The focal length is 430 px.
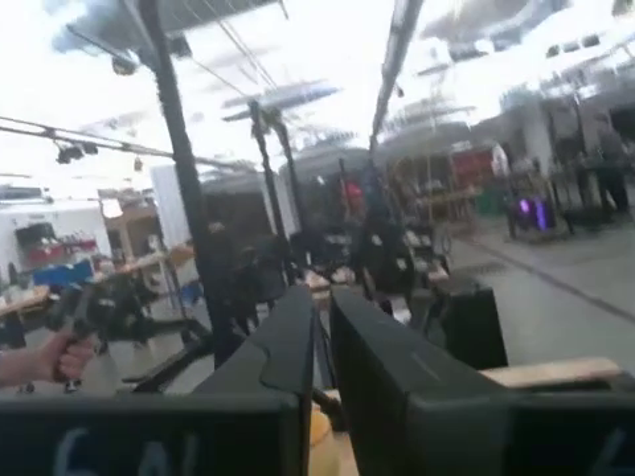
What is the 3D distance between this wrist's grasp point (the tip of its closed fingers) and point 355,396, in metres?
0.029

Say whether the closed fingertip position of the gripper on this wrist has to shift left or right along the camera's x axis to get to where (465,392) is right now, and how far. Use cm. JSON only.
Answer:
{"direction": "right", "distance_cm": 2.0}

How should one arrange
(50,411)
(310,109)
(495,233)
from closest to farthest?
(50,411), (310,109), (495,233)

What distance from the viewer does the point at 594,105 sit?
5.085 m

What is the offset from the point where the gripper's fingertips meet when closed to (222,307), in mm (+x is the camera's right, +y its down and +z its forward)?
(-191, 121, 743)

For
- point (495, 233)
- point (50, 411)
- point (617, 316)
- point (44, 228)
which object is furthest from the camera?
point (495, 233)

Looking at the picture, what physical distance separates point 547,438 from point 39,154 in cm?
516.5

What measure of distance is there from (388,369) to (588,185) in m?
6.069

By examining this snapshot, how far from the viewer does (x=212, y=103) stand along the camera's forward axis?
14.472 ft

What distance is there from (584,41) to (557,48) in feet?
0.874

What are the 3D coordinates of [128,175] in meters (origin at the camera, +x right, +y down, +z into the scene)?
(-2.041, -0.679, 4.487)

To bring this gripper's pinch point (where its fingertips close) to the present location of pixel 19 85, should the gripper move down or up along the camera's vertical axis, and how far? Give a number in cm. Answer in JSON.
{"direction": "up", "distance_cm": 132.8}

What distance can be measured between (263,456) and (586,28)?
608.7 cm

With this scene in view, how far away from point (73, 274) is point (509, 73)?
4.944 meters

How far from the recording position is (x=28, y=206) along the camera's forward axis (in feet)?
13.484

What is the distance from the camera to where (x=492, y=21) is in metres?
4.612

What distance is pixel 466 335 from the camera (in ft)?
8.847

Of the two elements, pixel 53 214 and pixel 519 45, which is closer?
pixel 53 214

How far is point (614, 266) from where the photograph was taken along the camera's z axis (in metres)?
4.233

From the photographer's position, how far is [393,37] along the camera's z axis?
435.3 centimetres

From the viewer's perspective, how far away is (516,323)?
11.382 feet

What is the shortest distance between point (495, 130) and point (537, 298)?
2105mm

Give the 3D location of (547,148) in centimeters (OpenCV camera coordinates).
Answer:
(259.3, -101.5, 516.4)

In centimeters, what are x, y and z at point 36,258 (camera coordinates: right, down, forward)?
(-275.2, 20.2, 395.5)

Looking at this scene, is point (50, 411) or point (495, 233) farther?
point (495, 233)

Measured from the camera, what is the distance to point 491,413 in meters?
0.045

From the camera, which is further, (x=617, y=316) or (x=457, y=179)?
(x=457, y=179)
